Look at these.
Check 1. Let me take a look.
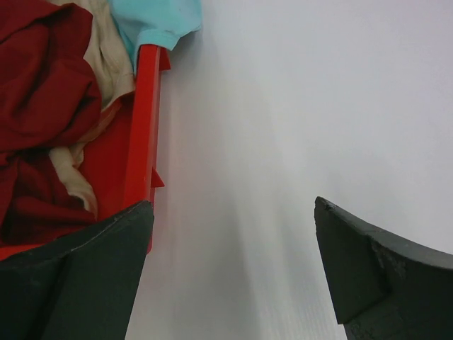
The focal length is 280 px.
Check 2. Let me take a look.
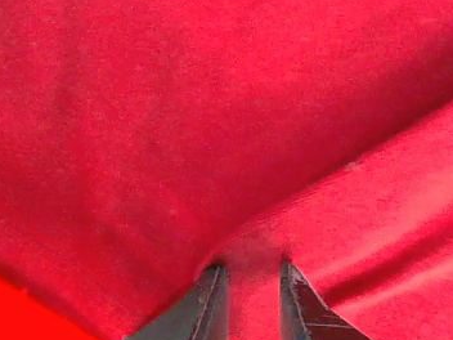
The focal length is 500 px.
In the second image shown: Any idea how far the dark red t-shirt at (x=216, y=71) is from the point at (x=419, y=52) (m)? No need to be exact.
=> The segment joining the dark red t-shirt at (x=216, y=71) and the point at (x=419, y=52) has a length of 0.05 m.
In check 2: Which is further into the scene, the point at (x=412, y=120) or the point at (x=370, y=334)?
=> Ranking the point at (x=412, y=120) and the point at (x=370, y=334) by depth, the farther comes out as the point at (x=370, y=334).
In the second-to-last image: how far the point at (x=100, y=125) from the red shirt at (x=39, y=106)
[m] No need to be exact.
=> A string stretched from the point at (x=100, y=125) to the red shirt at (x=39, y=106) would measure 0.05 m.
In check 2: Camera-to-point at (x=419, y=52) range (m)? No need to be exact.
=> From where the picture was taken, the point at (x=419, y=52) is about 0.12 m away.
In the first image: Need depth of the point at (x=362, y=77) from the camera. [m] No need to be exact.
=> The camera is separated from the point at (x=362, y=77) by 0.30 m.
